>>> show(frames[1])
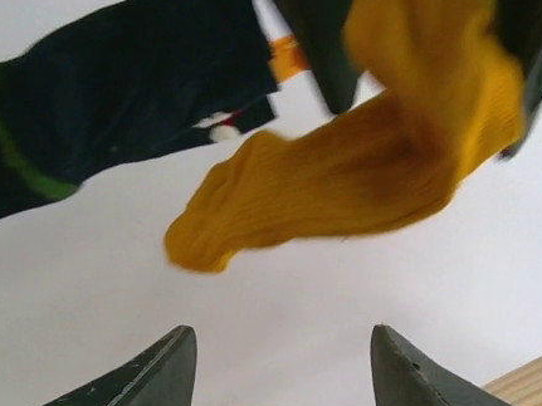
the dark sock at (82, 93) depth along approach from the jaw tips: 6.6 inches.
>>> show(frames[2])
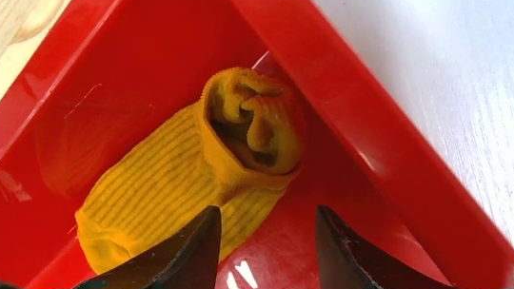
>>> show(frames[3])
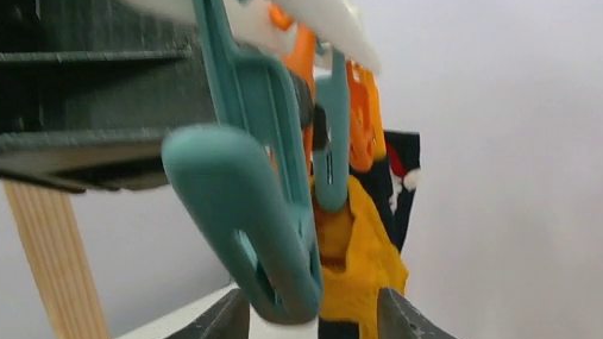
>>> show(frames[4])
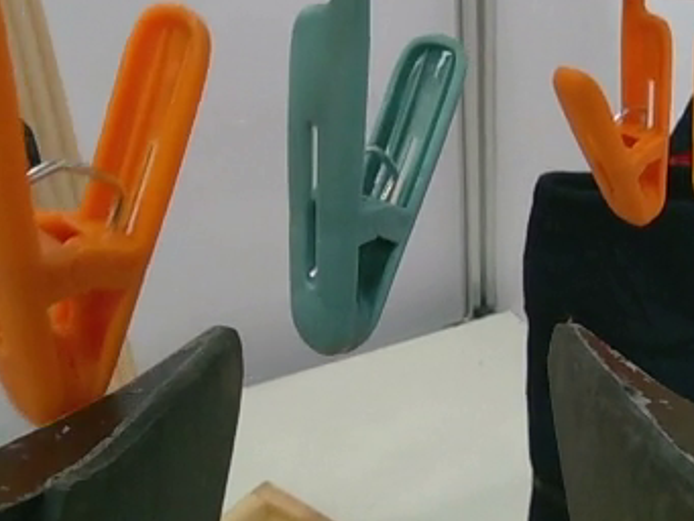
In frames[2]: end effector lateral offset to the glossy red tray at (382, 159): Right by 1.0 inches.
